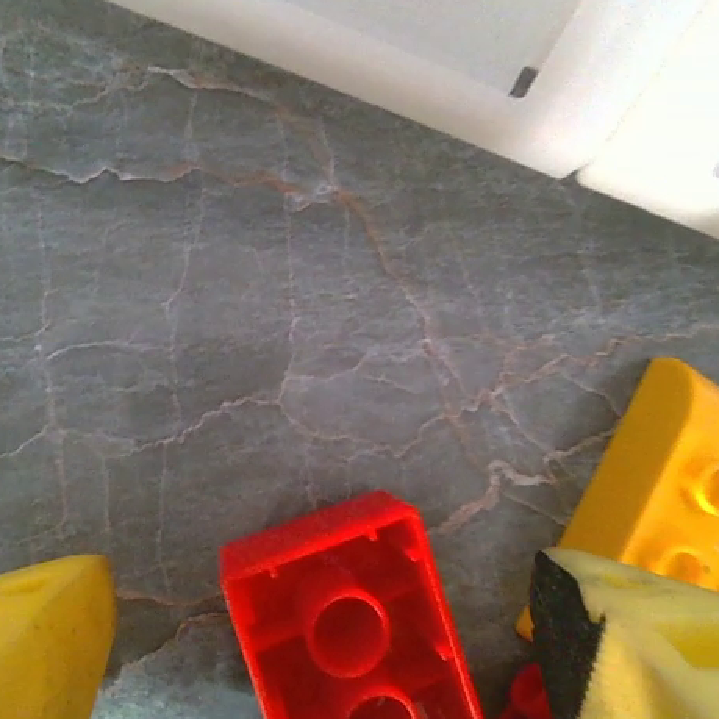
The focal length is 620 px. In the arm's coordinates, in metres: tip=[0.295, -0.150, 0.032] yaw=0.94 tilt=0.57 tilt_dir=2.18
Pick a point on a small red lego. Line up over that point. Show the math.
Small red lego: pixel (336, 600)
Where the gripper would land: (317, 583)
Offset right in the image ≈ 0.004 m
Offset up in the image ≈ -0.003 m
Image right, in the arm's axes = (cos(yaw), sin(yaw)) = (cos(0.94), sin(0.94)) = (0.590, 0.808)
Image up, in the arm's axes = (-sin(yaw), cos(yaw)) = (-0.808, 0.590)
Move = offset right · image right + offset up · image up = 0.004 · (0.590, 0.808) + (-0.003) · (-0.808, 0.590) = (0.005, 0.001) m
Target = tip + move = (0.295, -0.150) + (0.005, 0.001) = (0.300, -0.149) m
Distance to move = √(0.005² + 0.001²) = 0.005 m
Lined up already (within 0.02 m)? 0.005 < 0.02, so yes
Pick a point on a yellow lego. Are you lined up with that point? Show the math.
Yellow lego: pixel (701, 496)
Where the gripper would land: (317, 583)
Offset right in the image ≈ 0.067 m
Offset up in the image ≈ 0.010 m
Image right, in the arm's axes = (cos(yaw), sin(yaw)) = (cos(0.94), sin(0.94)) = (0.590, 0.808)
Image up, in the arm's axes = (-sin(yaw), cos(yaw)) = (-0.808, 0.590)
Move = offset right · image right + offset up · image up = 0.067 · (0.590, 0.808) + 0.010 · (-0.808, 0.590) = (0.031, 0.060) m
Target = tip + move = (0.295, -0.150) + (0.031, 0.060) = (0.326, -0.090) m
Distance to move = √(0.031² + 0.060²) = 0.068 m
Lined up (within 0.02 m)? 0.068 ≥ 0.02, so no
